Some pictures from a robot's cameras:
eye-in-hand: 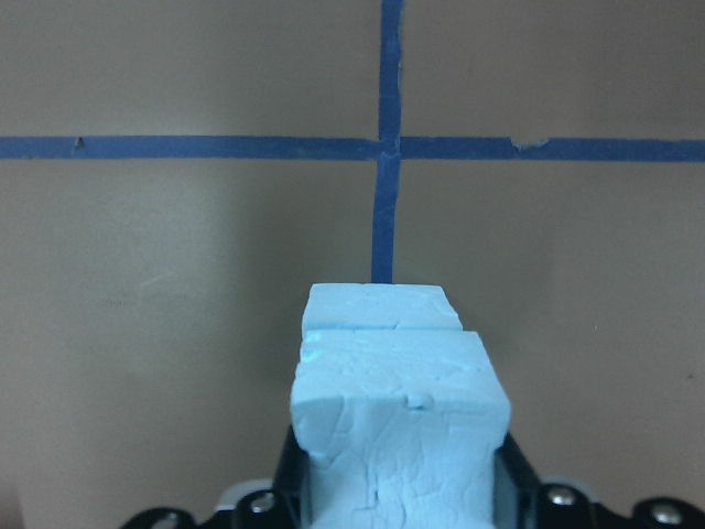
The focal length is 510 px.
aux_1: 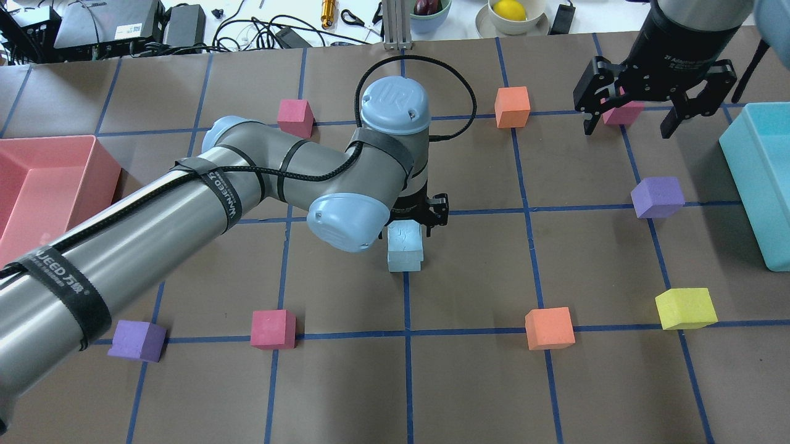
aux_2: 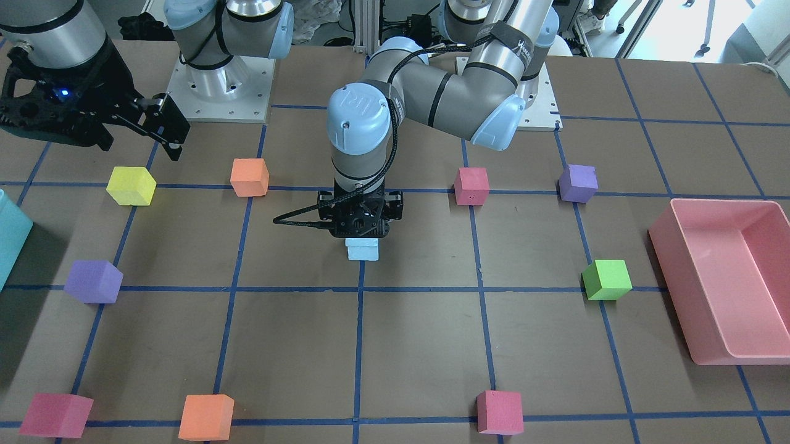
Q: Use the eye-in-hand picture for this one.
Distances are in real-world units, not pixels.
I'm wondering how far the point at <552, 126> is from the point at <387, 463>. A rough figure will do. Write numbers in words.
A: one hundred sixty-two millimetres
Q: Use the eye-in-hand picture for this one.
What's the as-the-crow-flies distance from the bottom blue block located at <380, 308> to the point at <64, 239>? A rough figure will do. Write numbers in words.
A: one hundred fifty-two millimetres
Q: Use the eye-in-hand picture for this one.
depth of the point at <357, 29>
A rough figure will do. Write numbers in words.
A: two hundred sixteen millimetres
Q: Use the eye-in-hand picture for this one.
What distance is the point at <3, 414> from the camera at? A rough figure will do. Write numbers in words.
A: two hundred sixty millimetres
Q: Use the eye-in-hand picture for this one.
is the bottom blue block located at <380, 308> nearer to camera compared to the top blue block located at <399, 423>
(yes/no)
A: no
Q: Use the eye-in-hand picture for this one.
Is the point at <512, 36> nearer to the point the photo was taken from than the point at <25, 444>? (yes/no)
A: yes
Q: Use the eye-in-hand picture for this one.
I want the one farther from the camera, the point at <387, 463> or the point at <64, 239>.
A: the point at <64, 239>
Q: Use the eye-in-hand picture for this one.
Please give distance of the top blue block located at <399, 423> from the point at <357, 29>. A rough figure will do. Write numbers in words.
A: one hundred sixty-three millimetres
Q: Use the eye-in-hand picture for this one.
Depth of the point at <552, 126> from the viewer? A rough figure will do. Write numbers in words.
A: two hundred twenty-four millimetres
